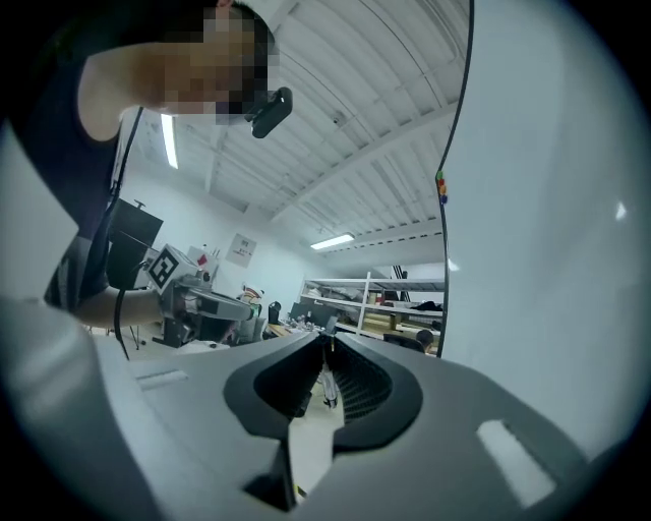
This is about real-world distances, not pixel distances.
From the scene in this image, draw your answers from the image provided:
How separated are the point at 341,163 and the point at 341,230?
5.378 feet

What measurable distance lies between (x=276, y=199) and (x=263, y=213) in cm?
65.3

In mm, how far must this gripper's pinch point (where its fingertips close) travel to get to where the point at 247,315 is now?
164

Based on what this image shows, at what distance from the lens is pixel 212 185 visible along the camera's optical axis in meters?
2.50

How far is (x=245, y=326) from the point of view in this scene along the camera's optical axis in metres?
1.77

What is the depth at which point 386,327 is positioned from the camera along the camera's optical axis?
75.90 inches

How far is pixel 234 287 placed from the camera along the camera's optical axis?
257.6 cm

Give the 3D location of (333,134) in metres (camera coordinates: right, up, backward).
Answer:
(0.046, 1.294, -1.347)

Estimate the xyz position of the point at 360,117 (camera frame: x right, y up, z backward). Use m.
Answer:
(0.298, 1.321, -1.120)

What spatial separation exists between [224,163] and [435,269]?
17.984 feet

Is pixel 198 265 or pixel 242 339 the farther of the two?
pixel 198 265

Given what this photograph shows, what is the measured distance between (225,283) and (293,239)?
1.79 meters

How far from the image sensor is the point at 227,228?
266.2 cm

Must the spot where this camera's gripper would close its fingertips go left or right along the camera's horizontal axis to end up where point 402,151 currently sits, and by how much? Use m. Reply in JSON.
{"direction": "right", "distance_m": 0.779}

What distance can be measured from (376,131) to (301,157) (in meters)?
0.96

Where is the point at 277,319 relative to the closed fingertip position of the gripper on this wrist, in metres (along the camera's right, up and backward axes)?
(-0.919, -1.027, -2.481)

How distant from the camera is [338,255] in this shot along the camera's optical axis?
4140mm

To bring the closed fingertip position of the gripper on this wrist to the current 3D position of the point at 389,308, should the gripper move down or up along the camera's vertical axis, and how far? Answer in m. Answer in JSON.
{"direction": "down", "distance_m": 0.639}

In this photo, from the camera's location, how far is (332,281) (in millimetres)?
3112

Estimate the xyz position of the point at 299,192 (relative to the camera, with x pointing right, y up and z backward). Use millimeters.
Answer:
(-472, 1074, -2358)

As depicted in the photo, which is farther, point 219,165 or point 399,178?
point 219,165

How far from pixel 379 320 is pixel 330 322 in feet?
2.33

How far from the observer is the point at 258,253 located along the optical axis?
9.812 ft

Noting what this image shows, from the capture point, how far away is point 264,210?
3.12 metres

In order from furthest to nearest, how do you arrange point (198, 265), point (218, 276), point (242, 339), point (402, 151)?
point (218, 276) > point (198, 265) > point (242, 339) > point (402, 151)

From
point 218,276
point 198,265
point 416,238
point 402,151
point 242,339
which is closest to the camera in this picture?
point 402,151

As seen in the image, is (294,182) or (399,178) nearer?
(399,178)
